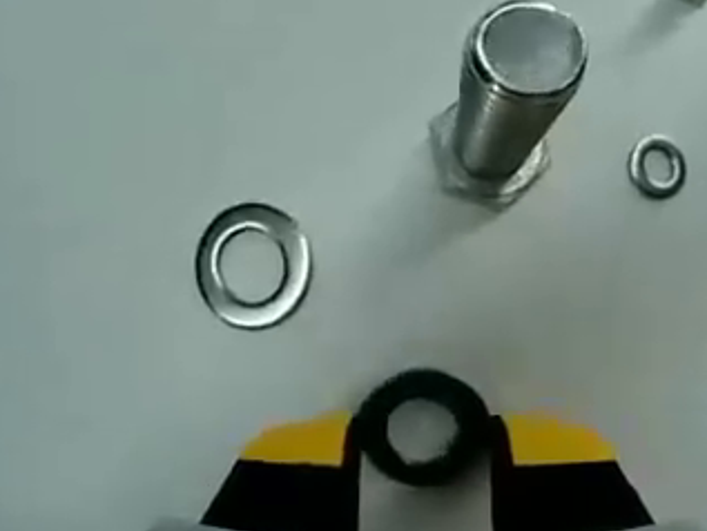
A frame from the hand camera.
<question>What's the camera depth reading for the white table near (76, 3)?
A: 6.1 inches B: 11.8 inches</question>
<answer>A: 6.1 inches</answer>
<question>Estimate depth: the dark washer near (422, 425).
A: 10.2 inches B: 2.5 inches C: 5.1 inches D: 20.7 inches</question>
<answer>C: 5.1 inches</answer>
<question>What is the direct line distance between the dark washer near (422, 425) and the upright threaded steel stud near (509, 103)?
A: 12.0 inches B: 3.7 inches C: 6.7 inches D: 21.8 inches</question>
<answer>B: 3.7 inches</answer>
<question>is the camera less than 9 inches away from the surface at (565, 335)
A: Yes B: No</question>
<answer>A: Yes</answer>
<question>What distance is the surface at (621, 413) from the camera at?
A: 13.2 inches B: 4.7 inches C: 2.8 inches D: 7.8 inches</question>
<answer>B: 4.7 inches</answer>
